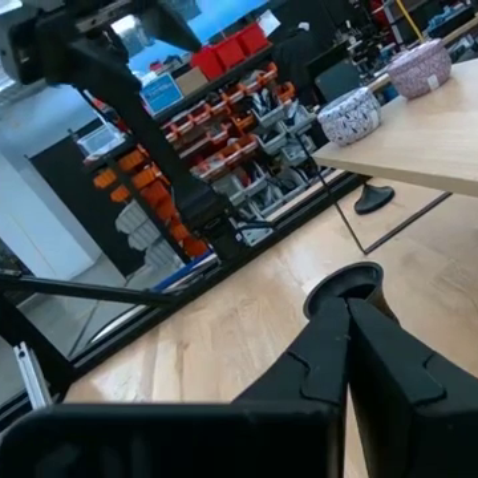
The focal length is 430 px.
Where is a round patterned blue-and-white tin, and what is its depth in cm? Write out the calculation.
Location: (349, 117)
Edges: (326, 132), (377, 101)
Size in the image = sqrt((377 - 326)^2 + (132 - 101)^2) = 60 px
Physical size ≈ 6.0 cm
Depth = focal length * physical size / size in the image = 430 * 6.0 / 60 = 43.0 cm
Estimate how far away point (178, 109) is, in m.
2.283
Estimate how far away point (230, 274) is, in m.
0.776
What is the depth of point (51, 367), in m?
0.734
